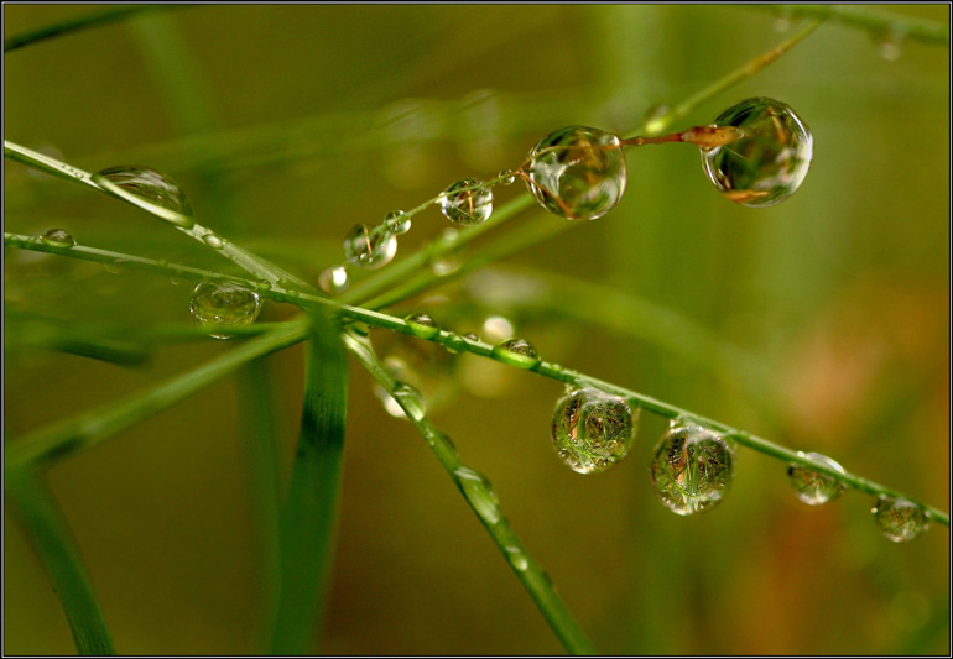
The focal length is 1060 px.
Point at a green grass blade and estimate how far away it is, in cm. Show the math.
Location: (313, 496)
Opposite edges: (293, 652), (331, 323)
Size in pixels = √((331 − 293)² + (652 − 323)²) = 331 px
Actual size ≈ 1.2 cm
Depth = focal length × actual size / size in pixels = 1060 × 1.2 / 331 = 3.8 cm
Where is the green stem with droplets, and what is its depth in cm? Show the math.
Location: (487, 352)
Opposite edges: (11, 241), (947, 516)
Size in pixels = √((947 − 11)² + (516 − 241)²) = 976 px
Actual size ≈ 3.5 cm
Depth = focal length × actual size / size in pixels = 1060 × 3.5 / 976 = 3.8 cm
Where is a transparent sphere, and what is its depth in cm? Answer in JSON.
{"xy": [760, 153], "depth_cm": 3.8}
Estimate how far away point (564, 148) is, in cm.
3.8
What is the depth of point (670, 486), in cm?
4.2
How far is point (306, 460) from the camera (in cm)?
3.9
